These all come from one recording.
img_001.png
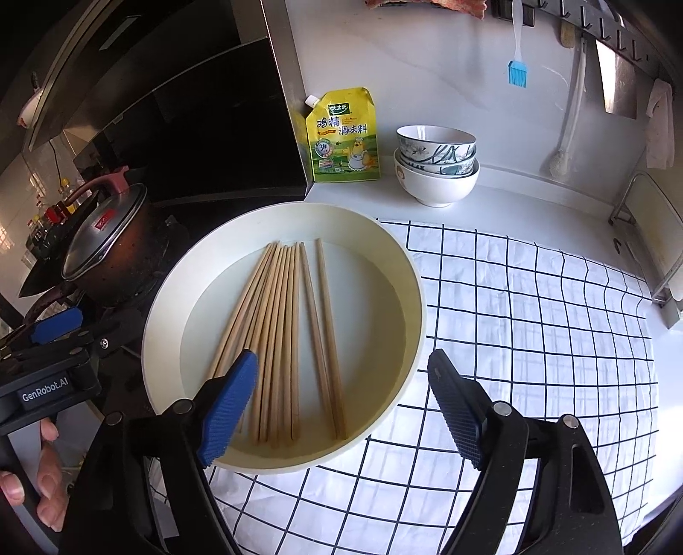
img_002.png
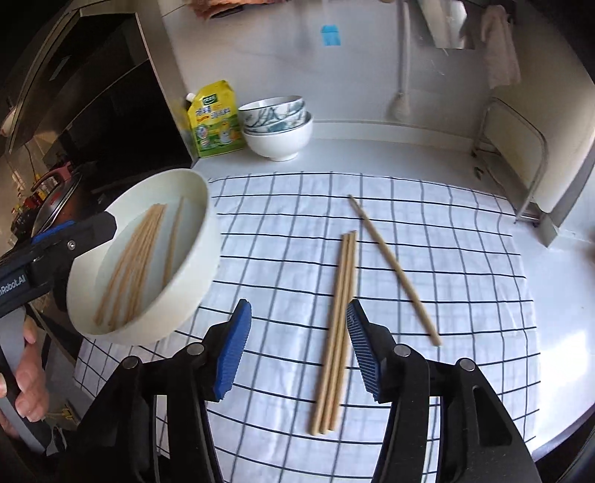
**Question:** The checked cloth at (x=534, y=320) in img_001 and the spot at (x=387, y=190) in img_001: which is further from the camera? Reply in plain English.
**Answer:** The spot at (x=387, y=190) in img_001, by depth.

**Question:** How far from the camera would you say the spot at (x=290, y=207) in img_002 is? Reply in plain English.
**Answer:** Somewhere near 33.1 cm.

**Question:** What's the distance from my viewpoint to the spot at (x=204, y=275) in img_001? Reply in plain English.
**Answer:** The depth is 30.7 cm.

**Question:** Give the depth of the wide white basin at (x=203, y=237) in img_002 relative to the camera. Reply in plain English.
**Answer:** About 22.0 cm.

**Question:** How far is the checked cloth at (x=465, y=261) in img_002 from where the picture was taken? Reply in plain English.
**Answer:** 24.1 cm.

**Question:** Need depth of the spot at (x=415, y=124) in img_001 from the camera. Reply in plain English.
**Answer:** I'd estimate 37.0 cm.

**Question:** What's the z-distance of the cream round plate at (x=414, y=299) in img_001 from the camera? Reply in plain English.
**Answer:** It's roughly 22.2 cm from the lens.

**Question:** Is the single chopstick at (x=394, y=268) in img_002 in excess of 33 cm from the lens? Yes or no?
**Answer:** no

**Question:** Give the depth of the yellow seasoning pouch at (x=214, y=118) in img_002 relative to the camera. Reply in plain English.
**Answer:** Roughly 42.9 cm from the viewpoint.

